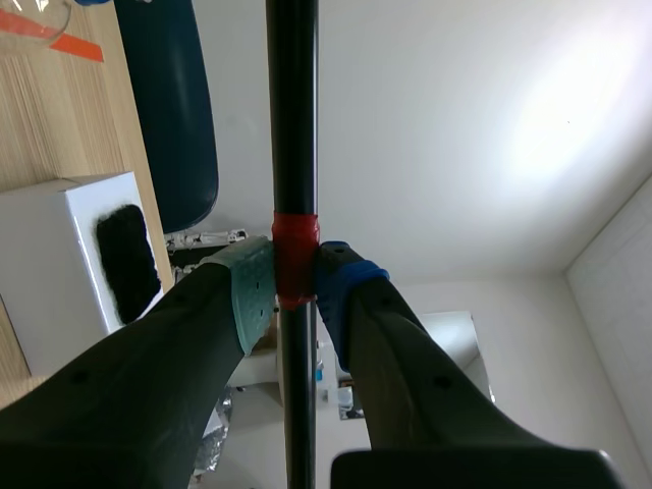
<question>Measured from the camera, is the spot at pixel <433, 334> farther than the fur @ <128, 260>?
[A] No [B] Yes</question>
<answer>[B]</answer>
